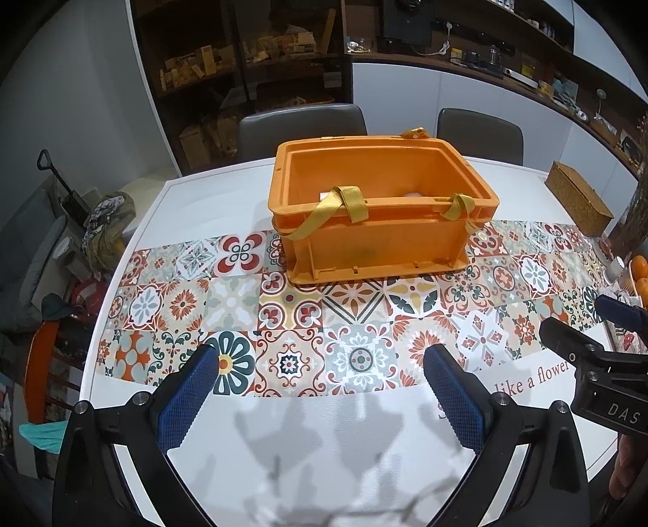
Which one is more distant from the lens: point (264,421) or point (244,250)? point (244,250)
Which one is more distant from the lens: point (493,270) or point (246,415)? point (493,270)
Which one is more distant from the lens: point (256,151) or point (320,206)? point (256,151)
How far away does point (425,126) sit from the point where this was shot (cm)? 89.8 cm
